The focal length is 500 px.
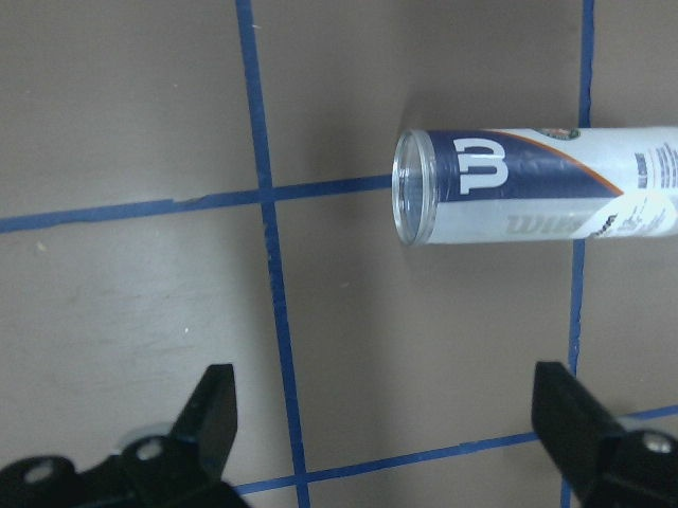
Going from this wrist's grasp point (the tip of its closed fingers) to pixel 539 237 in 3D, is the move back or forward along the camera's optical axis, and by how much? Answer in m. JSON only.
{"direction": "forward", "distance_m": 0.163}

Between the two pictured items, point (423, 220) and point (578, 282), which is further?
point (578, 282)

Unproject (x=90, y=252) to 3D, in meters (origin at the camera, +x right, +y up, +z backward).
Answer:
(-0.175, 0.000, -0.337)

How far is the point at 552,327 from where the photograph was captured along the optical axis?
0.41 metres

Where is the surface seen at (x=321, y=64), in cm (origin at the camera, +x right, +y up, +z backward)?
(-1.7, 12.5, -32.9)

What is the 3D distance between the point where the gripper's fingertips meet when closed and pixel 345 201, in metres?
0.21

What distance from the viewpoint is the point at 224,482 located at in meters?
0.08

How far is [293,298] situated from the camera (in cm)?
36.6

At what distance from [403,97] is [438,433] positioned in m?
0.27

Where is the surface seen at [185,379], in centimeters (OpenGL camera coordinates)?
(-12.1, -9.5, -36.9)

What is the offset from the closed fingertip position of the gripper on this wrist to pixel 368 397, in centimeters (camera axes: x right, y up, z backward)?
(0.5, -7.8, -23.7)

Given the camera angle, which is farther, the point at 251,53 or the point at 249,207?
the point at 249,207

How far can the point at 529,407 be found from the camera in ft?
1.39

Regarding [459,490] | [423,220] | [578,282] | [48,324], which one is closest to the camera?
[423,220]

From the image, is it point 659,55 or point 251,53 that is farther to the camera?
point 659,55

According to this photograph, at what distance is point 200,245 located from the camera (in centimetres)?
34.7

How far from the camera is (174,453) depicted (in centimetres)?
9.8

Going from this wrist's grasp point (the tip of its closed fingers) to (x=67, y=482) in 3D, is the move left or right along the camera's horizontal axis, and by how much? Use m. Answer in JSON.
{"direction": "left", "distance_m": 0.064}

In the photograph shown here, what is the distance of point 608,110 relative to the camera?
1.205 ft

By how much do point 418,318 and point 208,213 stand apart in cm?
17.6

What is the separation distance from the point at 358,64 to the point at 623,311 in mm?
296

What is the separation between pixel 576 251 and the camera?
39.3cm

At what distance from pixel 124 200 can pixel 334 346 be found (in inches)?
7.18

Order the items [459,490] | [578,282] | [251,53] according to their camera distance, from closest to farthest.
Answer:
[251,53] < [578,282] < [459,490]

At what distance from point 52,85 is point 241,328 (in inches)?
7.92

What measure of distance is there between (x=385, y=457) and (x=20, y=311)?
0.30 meters

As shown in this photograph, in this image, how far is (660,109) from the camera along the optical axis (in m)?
0.37
